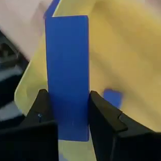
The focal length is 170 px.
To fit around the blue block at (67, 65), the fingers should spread 2 cm.
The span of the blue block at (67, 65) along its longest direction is 7 cm.
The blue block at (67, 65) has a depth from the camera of 9 cm.
